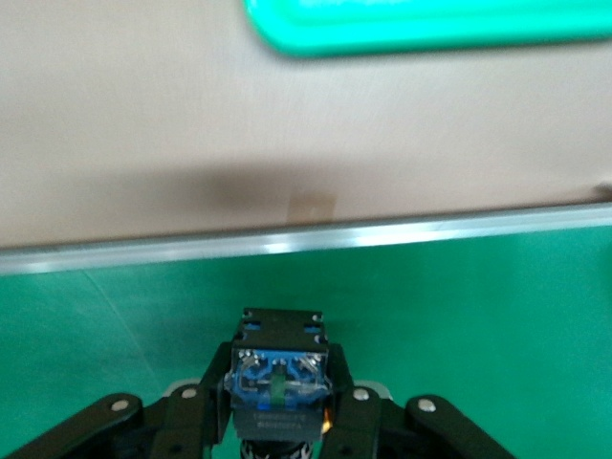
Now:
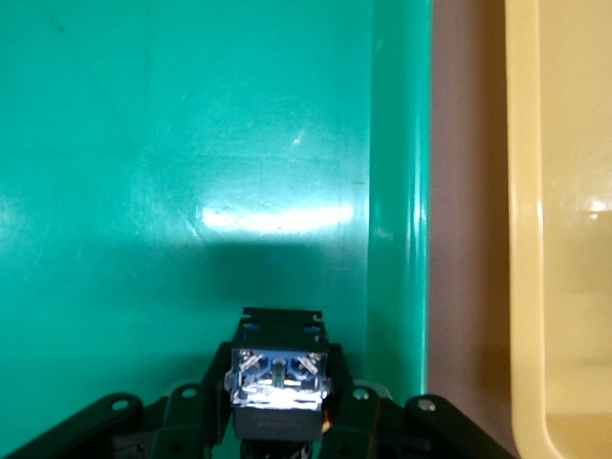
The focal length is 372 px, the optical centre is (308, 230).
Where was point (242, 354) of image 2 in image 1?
moved
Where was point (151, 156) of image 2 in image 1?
out of view
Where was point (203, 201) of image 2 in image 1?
out of view
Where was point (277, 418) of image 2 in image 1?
moved
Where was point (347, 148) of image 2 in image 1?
out of view
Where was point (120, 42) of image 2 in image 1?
out of view
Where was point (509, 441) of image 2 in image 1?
out of view
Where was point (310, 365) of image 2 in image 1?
moved
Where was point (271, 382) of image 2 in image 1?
moved
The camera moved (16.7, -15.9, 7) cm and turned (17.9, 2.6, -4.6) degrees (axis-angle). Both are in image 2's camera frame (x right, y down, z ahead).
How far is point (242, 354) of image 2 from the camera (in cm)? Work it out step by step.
Match in image 1: it moved, so can't triangulate
Estimated depth ≈ 12.3 cm
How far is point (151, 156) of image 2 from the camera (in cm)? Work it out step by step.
Match in image 1: out of view, so can't triangulate
Estimated depth ≈ 17.4 cm
